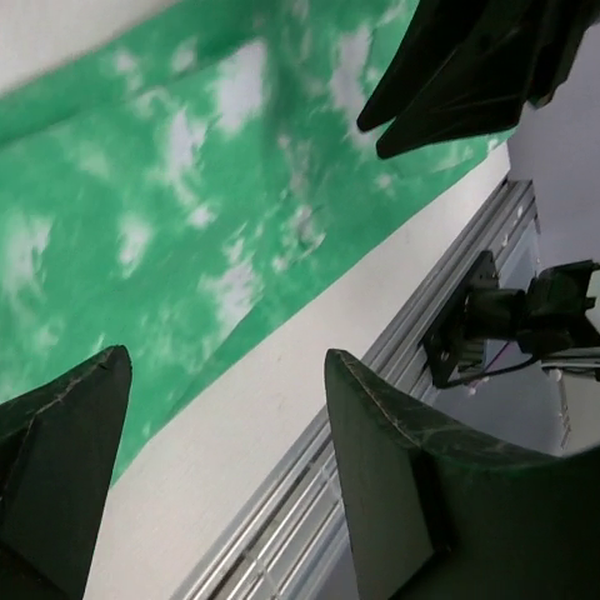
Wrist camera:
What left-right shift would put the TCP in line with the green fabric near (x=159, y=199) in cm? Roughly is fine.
left: 4 centimeters
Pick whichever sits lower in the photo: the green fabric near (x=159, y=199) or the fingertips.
the fingertips
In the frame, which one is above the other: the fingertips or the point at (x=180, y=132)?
the point at (x=180, y=132)
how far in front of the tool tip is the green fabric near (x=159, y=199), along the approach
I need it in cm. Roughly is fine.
about 14 centimeters
